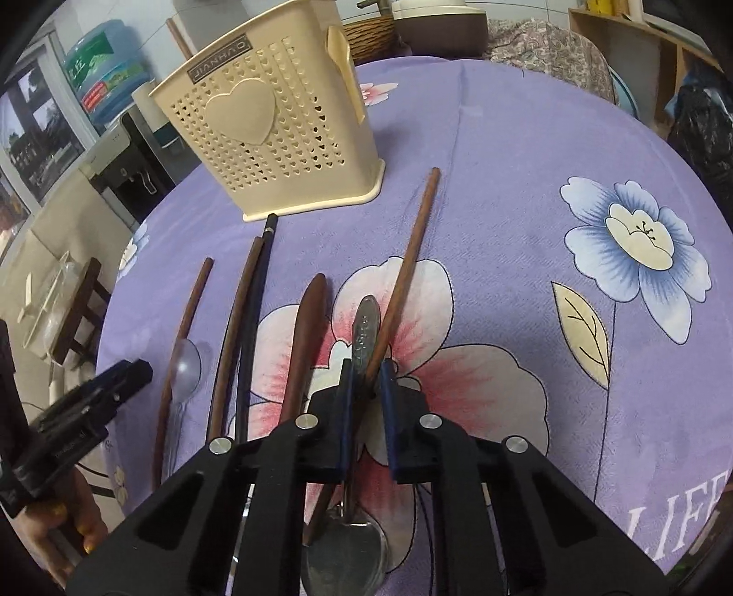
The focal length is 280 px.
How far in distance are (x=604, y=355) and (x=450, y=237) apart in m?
0.112

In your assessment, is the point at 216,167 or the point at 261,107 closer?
the point at 261,107

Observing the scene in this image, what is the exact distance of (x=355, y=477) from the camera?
0.347 feet

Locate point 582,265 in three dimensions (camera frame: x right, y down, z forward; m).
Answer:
(0.124, -0.018, 0.127)

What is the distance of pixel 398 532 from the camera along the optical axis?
87 millimetres

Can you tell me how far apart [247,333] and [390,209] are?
12.6 cm

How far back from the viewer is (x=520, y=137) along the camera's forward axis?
0.205 meters

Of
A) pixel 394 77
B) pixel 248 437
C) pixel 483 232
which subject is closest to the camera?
pixel 248 437

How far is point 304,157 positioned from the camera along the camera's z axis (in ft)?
0.579

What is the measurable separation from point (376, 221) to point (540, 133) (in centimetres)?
19.7

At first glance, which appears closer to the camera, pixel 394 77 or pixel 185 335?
pixel 185 335

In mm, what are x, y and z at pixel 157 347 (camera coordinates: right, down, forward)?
(-176, 43, 187)

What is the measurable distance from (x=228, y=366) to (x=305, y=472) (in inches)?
4.28

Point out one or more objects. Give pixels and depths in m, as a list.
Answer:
- cream perforated utensil holder [270, 138]: 0.163 m
- wooden-handled utensil [307, 330]: 0.144 m
- metal spoon [364, 328]: 0.143 m
- brown chopstick [412, 257]: 0.161 m

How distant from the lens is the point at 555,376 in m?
0.104

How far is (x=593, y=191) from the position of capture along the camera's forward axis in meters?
0.150

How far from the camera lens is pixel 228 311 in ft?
0.603

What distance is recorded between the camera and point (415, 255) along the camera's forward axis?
0.533 feet
